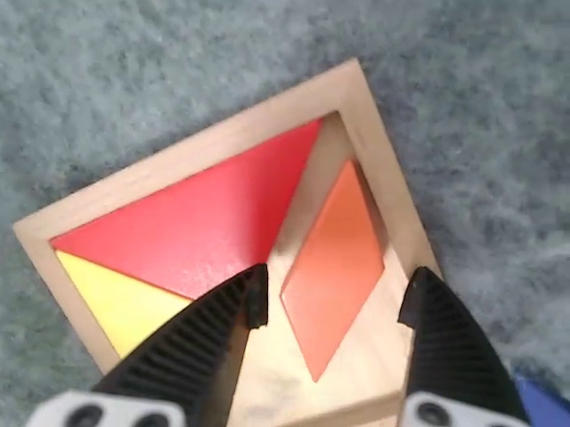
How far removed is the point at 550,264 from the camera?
0.121 m

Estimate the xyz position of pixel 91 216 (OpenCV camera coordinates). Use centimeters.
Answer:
(-6.9, 0.1, 13.8)

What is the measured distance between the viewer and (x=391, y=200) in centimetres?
12.1

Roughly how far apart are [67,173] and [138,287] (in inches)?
1.82

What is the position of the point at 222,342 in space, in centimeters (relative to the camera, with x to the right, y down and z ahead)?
(-1.7, 3.0, 9.3)

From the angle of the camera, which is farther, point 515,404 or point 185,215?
point 185,215

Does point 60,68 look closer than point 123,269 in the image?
Yes

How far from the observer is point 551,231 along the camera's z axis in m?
0.118

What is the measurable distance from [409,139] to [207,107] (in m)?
0.061

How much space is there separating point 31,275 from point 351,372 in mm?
125

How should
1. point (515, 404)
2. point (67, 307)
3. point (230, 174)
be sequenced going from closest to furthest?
point (515, 404), point (230, 174), point (67, 307)

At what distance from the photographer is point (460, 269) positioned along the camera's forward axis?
126 mm

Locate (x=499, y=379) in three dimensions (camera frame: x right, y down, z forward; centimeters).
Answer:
(4.2, 3.4, 8.3)

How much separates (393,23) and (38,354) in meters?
0.178

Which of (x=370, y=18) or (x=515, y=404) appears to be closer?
(x=515, y=404)

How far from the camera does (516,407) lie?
0.252 feet

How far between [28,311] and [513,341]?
0.177 m

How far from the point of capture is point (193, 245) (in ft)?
0.449

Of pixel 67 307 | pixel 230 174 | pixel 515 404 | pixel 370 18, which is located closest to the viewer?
pixel 515 404

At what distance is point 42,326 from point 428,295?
0.479 ft

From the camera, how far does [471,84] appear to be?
108mm

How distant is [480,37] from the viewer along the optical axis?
104 mm

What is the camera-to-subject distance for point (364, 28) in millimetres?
107
